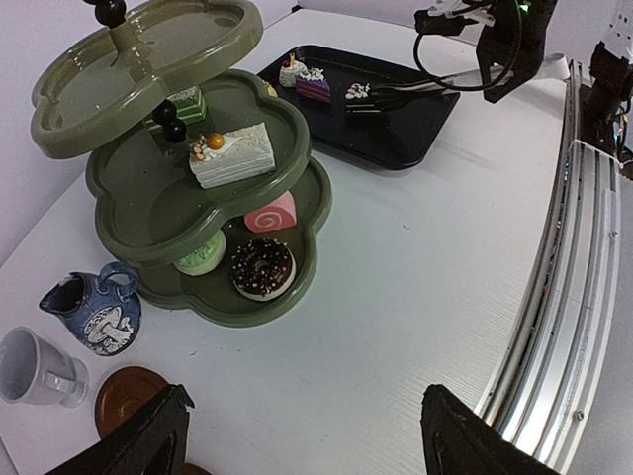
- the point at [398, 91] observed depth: 429 millimetres.
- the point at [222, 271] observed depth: 374 millimetres.
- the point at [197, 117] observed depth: 322 millimetres.
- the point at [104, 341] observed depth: 316 millimetres.
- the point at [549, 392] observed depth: 246 millimetres.
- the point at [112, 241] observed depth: 251 millimetres.
